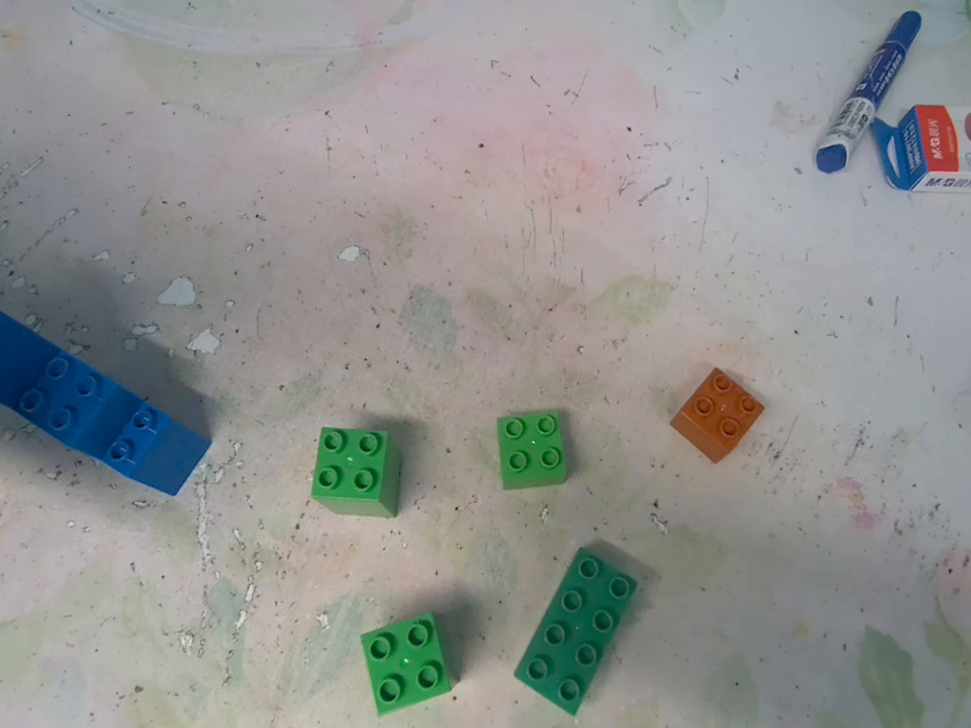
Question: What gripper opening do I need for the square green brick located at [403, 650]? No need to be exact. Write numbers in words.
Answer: Thirty-two millimetres

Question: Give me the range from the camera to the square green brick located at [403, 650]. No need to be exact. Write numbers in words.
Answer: Two hundred thirty-six millimetres

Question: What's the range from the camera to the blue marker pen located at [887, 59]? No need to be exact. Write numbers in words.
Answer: Three hundred forty-one millimetres

